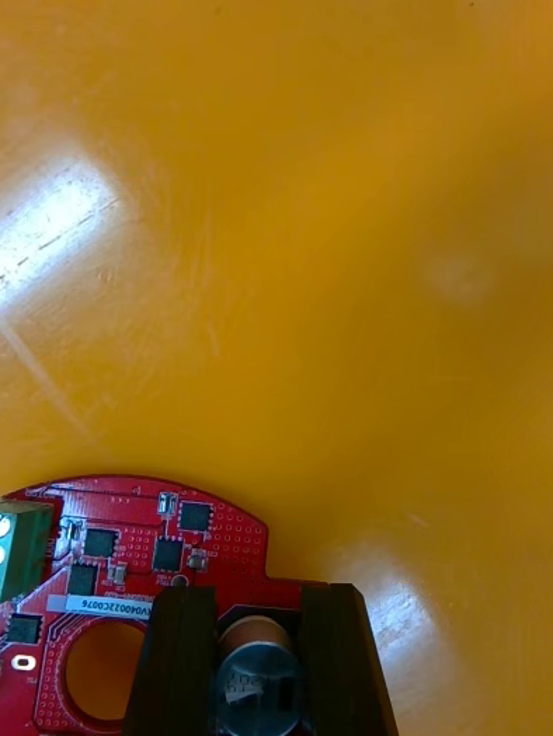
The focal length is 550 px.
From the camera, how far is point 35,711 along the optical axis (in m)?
0.104

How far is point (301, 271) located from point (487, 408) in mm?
49

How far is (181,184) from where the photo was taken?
0.104 m

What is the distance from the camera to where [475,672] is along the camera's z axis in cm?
12.9

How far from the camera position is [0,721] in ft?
0.339

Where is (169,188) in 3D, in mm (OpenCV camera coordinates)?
(-21, -35, 104)

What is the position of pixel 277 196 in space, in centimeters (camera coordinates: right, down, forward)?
(0.0, -3.3, 10.6)

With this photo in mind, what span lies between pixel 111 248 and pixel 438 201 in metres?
0.065

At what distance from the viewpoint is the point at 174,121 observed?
10.2 cm

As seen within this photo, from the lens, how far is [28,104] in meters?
0.100

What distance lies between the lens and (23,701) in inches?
4.09

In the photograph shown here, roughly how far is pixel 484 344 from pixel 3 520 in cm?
9.7

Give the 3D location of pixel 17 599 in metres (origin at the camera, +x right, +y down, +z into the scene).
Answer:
(-0.049, 0.044, 0.104)

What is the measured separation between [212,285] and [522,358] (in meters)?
0.066

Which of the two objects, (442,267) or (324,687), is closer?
(324,687)

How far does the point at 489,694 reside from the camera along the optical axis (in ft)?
0.427

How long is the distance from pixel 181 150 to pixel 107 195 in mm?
17

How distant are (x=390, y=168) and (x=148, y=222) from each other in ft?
0.160

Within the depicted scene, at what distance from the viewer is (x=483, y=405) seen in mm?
118

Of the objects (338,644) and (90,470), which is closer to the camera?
(338,644)

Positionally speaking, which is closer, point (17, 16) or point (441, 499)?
point (17, 16)
